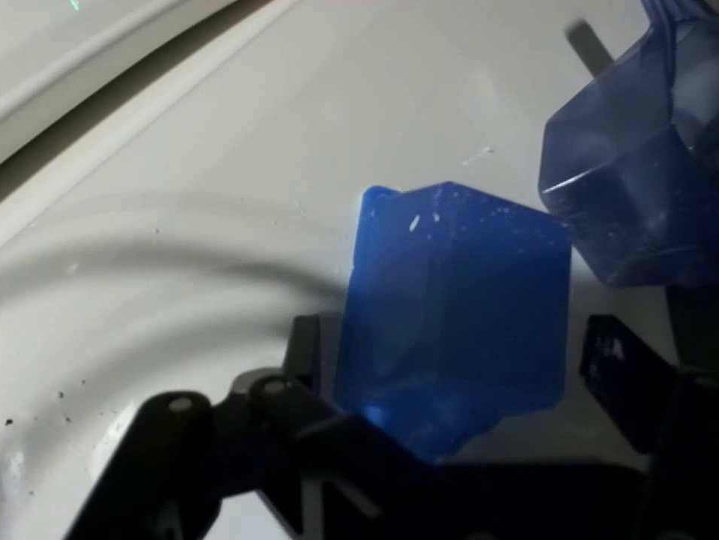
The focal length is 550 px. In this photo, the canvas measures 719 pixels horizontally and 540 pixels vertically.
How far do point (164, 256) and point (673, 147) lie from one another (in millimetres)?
158

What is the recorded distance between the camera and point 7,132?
165mm

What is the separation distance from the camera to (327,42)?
0.201 m

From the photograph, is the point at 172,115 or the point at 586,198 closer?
the point at 172,115

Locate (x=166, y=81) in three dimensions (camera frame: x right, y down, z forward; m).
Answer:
(-0.064, -0.062, 0.181)

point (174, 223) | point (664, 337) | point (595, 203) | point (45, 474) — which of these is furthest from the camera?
point (664, 337)

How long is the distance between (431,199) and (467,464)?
94mm

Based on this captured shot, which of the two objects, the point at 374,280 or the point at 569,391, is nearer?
the point at 374,280

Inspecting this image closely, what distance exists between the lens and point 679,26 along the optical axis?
173 millimetres

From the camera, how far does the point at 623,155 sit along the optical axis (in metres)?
0.186

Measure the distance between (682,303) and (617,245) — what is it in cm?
5.7

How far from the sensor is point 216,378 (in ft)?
0.530

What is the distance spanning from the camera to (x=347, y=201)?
0.189 metres

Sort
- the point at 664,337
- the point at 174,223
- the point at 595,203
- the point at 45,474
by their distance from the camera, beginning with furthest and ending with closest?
the point at 664,337 → the point at 595,203 → the point at 174,223 → the point at 45,474

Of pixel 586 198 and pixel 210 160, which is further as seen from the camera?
pixel 586 198

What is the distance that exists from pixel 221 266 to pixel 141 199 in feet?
0.101

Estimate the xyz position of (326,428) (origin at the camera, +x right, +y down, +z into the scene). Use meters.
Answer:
(-0.006, 0.028, 0.097)

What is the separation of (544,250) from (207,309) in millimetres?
98

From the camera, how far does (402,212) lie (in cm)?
16.0

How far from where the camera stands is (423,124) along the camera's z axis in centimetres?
20.7

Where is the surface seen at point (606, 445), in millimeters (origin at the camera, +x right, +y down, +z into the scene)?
(94, 67, 211)

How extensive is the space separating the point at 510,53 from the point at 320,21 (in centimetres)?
8.2

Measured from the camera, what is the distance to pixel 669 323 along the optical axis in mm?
234
